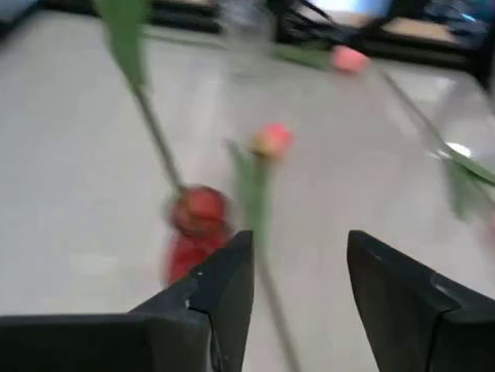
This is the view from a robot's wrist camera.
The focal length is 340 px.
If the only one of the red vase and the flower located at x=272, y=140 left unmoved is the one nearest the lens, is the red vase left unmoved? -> Yes.
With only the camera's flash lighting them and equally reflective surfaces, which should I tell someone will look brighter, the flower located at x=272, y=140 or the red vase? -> The red vase.
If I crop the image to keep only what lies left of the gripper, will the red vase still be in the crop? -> Yes.
